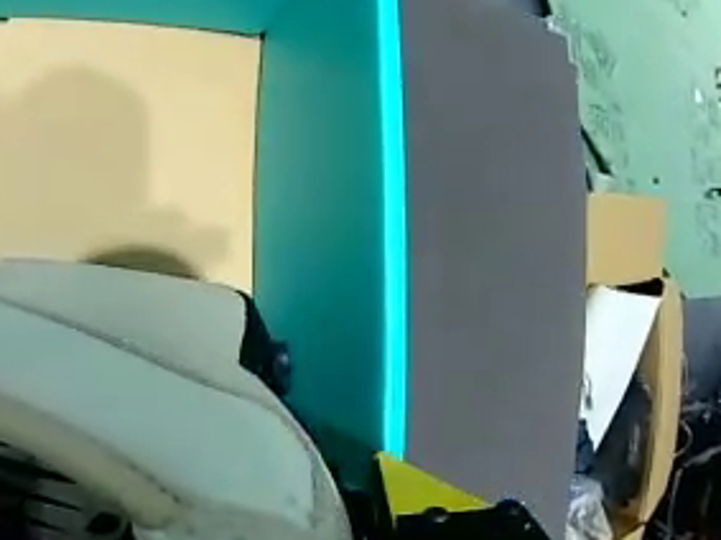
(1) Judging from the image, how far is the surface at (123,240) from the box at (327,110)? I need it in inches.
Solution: Looks like 4.9 inches.
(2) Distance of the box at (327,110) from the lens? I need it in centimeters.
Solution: 20.1 centimeters.
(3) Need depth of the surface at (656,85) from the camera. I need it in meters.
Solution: I'd say 1.774 meters.
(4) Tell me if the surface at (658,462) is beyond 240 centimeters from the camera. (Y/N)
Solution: N
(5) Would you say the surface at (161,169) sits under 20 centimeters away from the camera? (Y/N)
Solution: N
